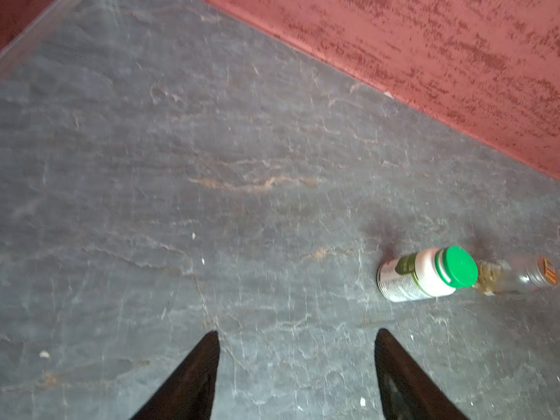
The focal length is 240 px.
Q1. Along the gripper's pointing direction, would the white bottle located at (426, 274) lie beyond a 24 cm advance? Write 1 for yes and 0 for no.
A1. 0

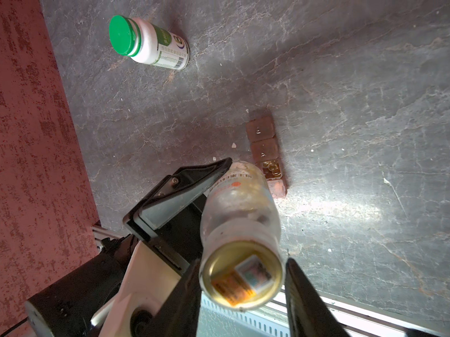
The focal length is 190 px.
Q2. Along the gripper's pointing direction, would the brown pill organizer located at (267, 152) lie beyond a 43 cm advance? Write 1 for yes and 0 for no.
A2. 0

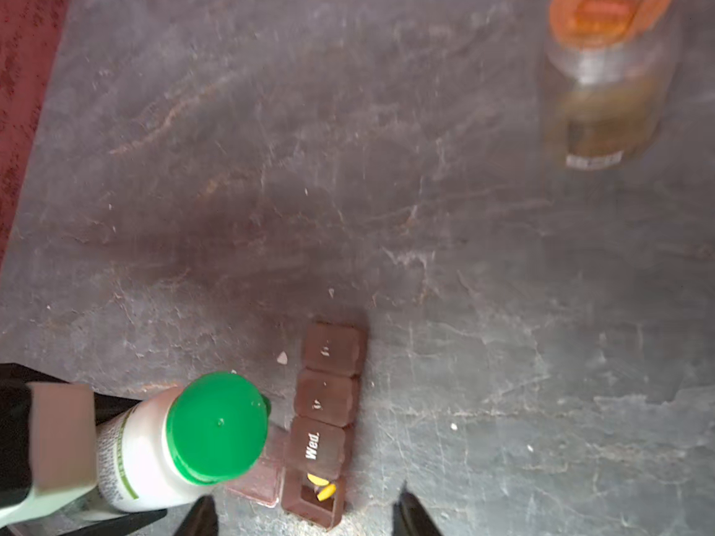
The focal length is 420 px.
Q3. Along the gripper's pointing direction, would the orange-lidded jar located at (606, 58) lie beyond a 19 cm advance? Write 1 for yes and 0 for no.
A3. 0

